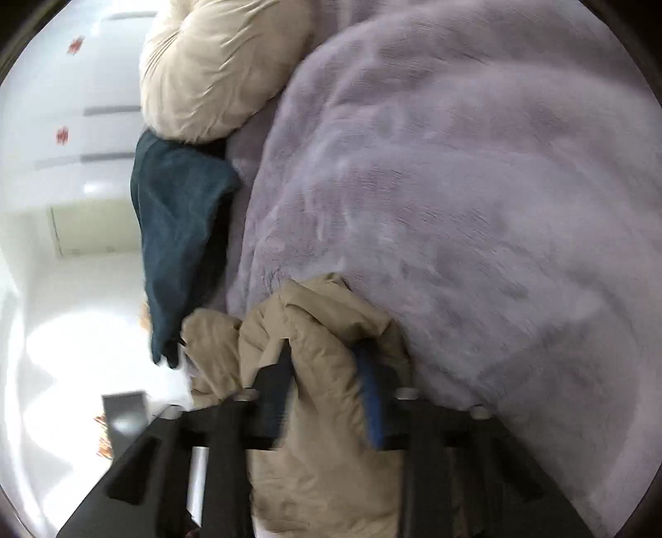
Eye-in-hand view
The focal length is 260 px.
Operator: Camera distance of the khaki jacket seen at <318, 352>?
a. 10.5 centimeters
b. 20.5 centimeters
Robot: a
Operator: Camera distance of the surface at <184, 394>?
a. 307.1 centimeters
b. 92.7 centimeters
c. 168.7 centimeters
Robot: c
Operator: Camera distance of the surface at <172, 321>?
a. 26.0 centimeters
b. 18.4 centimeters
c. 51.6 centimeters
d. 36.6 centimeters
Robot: d
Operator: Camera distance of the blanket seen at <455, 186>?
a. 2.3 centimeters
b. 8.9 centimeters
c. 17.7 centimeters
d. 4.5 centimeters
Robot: b
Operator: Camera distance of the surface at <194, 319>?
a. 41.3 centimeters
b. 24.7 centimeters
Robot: b
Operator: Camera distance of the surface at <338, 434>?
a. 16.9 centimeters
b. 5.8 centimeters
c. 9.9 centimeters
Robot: c
